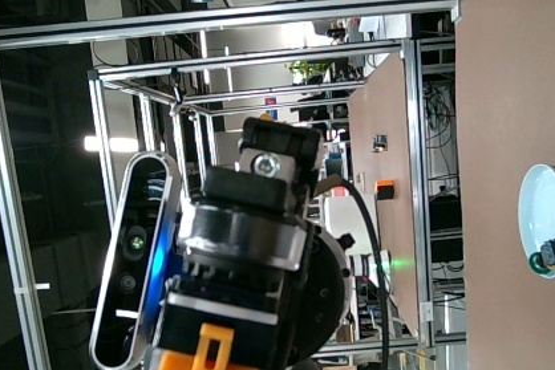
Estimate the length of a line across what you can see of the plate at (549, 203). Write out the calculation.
True size ≈ 17.8 cm
Edge pixels: (549, 166), (549, 277)
Size in pixels = 277 - 166 = 111 px
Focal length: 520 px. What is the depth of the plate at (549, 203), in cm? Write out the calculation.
Distance = focal length * true size / size in pixels = 520 * 17.8 / 111 = 83.4 cm
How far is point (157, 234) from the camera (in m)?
0.273
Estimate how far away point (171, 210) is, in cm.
28.2
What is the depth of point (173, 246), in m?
0.272
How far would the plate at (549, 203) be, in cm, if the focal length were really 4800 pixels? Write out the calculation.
Distance = focal length * true size / size in pixels = 4800 * 17.8 / 111 = 769.7 cm
